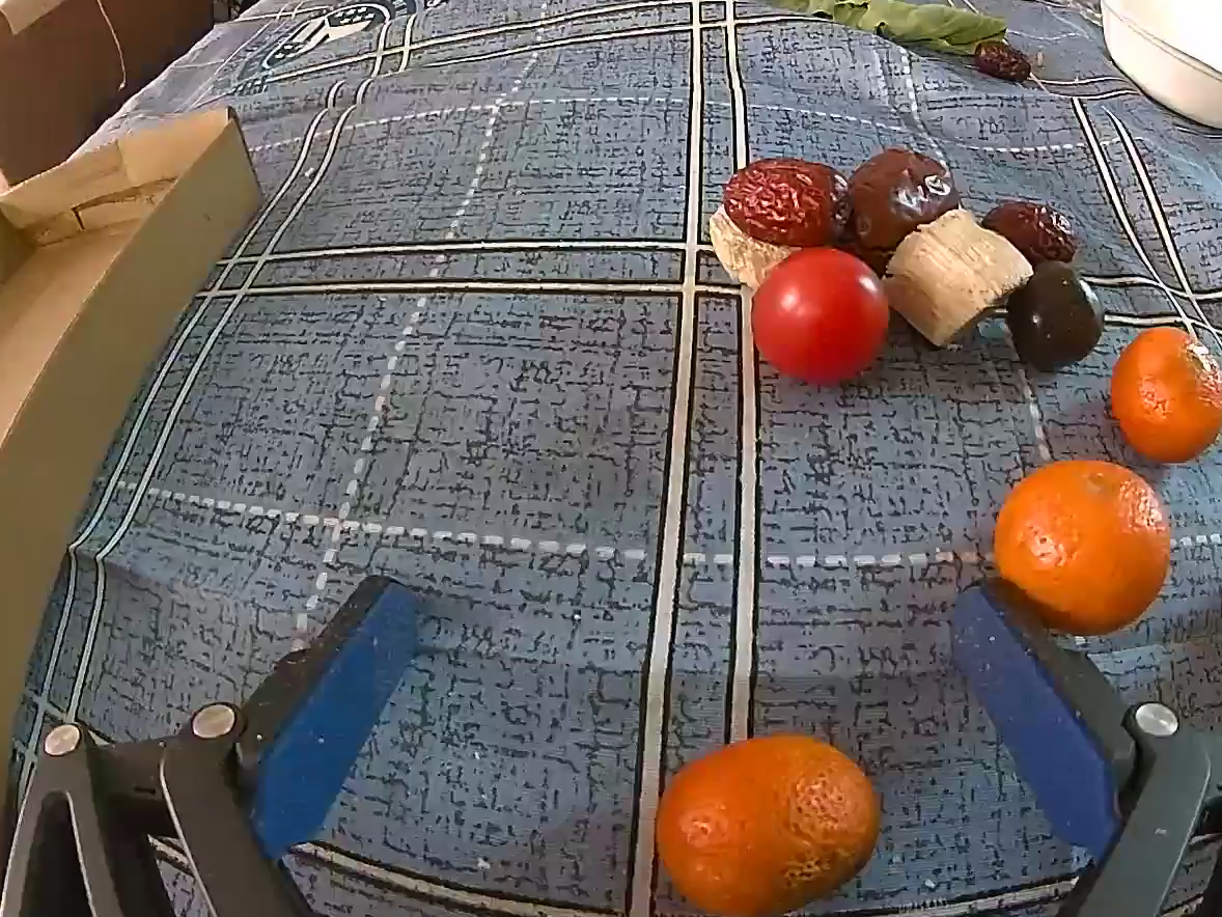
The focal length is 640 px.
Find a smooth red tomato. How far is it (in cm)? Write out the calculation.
Pixel: (818, 314)
Endpoints: (751, 316), (889, 316)
Apparent span = 889 - 751 = 138 px
True span ≈ 2.9 cm
Distance = focal length × true span / apparent span = 640 × 2.9 / 138 = 13.4 cm
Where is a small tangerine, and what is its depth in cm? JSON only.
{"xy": [766, 827], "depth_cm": 6.6}
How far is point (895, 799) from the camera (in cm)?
8.9
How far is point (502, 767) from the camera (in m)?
0.092
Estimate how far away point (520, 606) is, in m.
0.110
